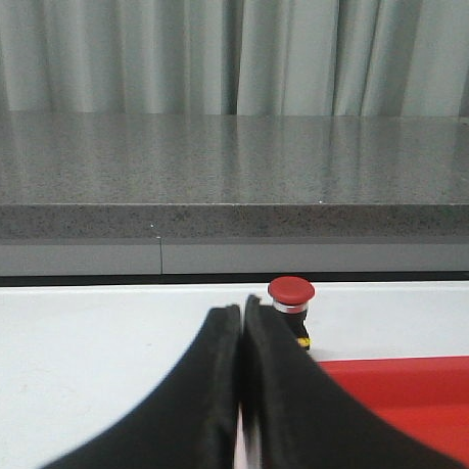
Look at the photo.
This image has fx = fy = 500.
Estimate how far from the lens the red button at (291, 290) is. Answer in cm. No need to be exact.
41cm.
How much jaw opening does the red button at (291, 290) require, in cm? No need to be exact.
4cm.
